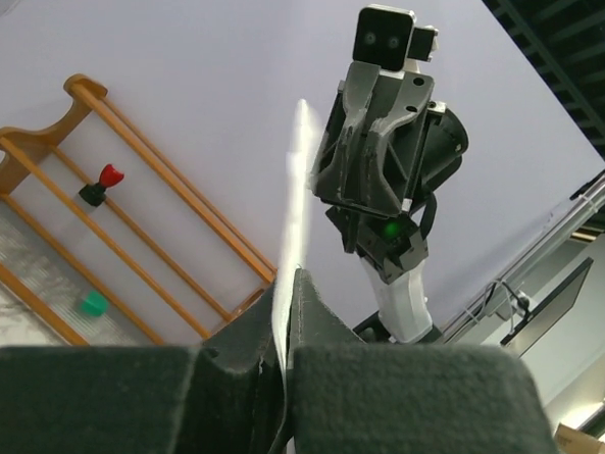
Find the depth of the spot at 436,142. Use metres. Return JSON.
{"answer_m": 0.351}
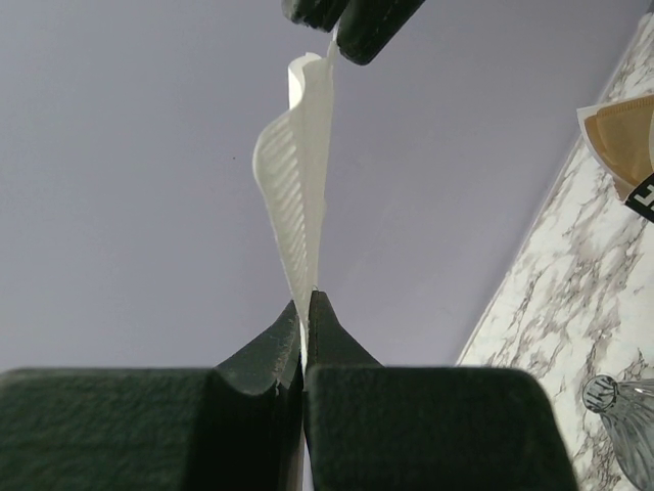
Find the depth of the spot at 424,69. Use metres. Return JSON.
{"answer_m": 0.678}
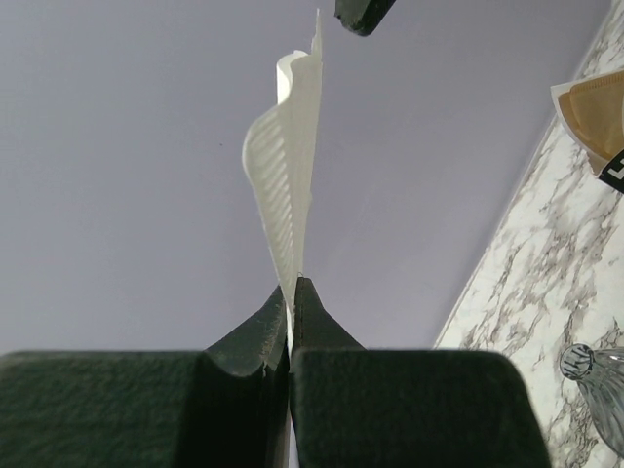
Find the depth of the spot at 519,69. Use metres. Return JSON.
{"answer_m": 0.696}
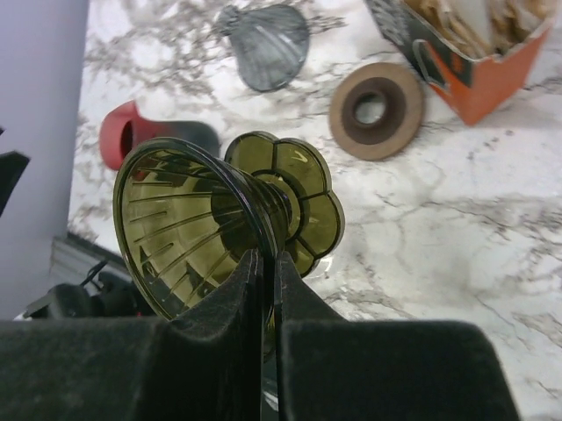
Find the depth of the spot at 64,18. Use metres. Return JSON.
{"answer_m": 0.672}
